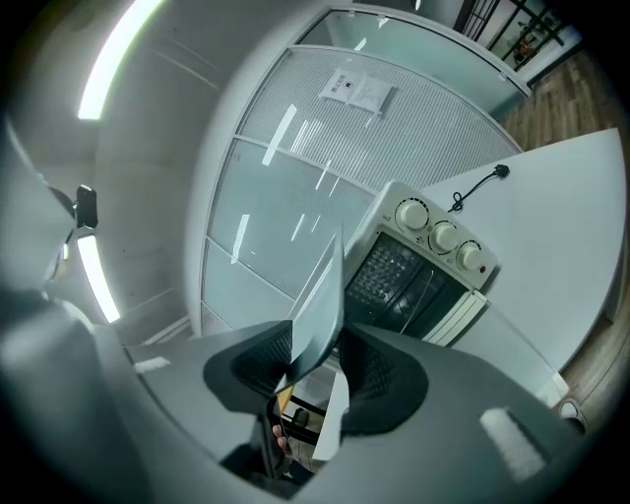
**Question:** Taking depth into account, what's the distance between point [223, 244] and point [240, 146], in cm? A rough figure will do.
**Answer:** I get 97 centimetres.

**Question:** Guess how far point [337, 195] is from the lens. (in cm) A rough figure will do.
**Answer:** It's about 97 centimetres away.

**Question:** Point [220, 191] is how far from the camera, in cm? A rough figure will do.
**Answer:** Roughly 126 centimetres.

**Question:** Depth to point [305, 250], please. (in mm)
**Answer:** 1140 millimetres from the camera.

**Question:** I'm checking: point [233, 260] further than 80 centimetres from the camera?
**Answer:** yes

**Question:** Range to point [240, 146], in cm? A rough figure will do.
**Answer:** Approximately 107 centimetres.

